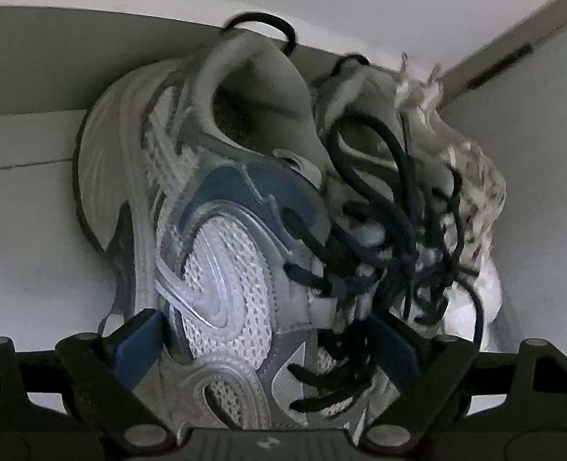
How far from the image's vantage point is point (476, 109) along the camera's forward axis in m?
0.502

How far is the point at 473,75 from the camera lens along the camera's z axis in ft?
1.628

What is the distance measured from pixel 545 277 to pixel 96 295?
20.77 inches

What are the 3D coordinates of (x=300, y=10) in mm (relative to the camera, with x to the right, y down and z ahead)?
(15, -180, 305)

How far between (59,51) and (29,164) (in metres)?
0.071

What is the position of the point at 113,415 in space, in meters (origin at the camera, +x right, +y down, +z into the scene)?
(-0.030, 0.033, 0.064)

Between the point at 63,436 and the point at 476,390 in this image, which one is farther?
the point at 476,390

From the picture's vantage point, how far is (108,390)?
0.233 feet

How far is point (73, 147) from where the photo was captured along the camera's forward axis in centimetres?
23.9

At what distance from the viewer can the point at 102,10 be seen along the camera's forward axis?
19.4 cm

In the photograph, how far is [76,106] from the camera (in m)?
0.254

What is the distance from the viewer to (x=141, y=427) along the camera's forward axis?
0.061 metres

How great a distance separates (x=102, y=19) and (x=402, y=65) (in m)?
0.410

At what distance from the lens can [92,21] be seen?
199mm

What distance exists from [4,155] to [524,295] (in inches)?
23.52

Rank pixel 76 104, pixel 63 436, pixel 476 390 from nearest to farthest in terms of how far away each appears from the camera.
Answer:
pixel 63 436 < pixel 476 390 < pixel 76 104

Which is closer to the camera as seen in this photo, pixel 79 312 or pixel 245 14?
pixel 79 312

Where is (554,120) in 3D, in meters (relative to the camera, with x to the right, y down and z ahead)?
(0.348, -0.137, 0.432)

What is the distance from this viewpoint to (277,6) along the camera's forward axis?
28.8cm

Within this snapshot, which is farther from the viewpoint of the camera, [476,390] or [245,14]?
[245,14]

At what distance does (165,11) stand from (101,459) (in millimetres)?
247

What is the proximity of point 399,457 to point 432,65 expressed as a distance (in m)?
0.596

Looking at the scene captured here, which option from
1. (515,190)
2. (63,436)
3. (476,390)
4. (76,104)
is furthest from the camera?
(515,190)
